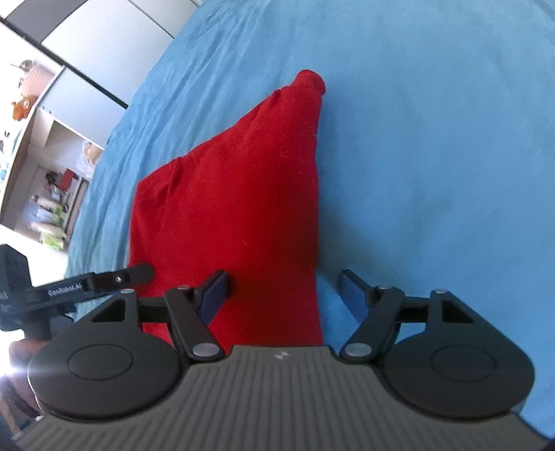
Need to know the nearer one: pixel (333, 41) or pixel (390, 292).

Pixel (390, 292)

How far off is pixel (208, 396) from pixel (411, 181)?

Approx. 16 cm

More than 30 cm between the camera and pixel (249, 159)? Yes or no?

No

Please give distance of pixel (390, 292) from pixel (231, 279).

Approx. 9 cm

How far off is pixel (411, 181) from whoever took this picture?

Approx. 15 cm

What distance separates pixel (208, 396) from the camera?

Approx. 4 cm

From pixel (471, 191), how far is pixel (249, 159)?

Approx. 14 cm

